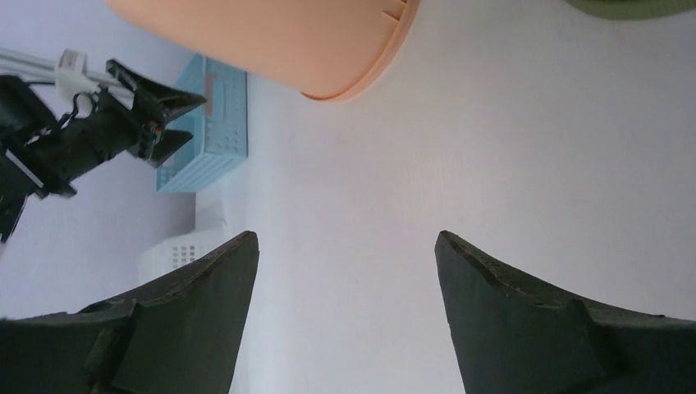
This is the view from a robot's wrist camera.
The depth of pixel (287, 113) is 53.7 centimeters.
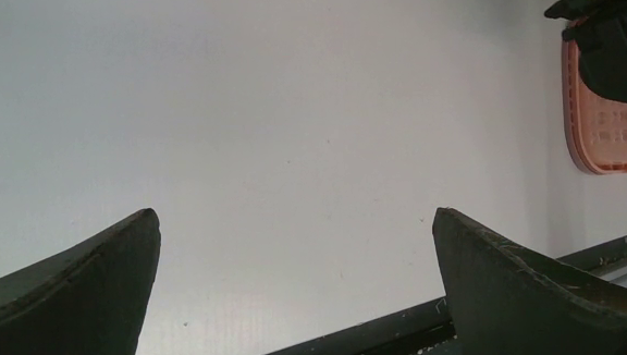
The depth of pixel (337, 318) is 33.5 centimeters.
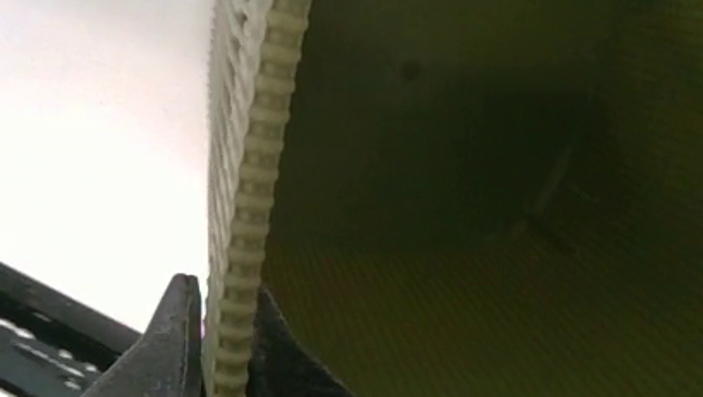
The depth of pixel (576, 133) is 27.9 centimeters.
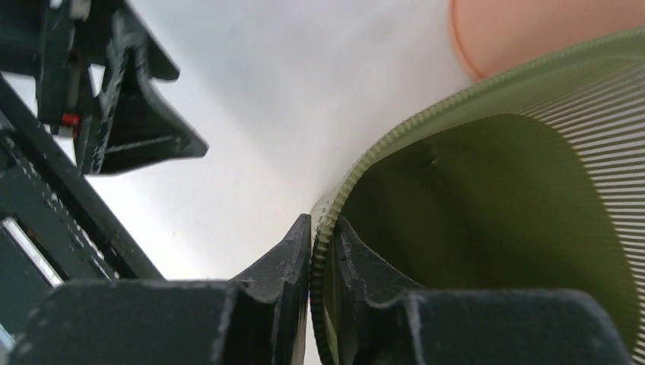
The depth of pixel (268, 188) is 40.8 centimeters.
